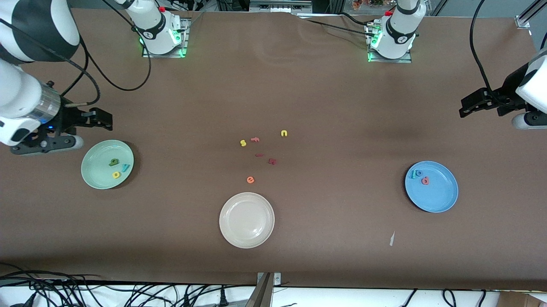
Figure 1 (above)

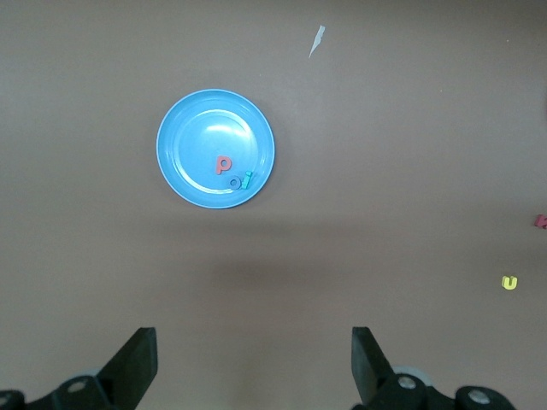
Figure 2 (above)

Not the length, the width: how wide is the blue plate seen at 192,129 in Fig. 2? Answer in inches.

7.9 inches

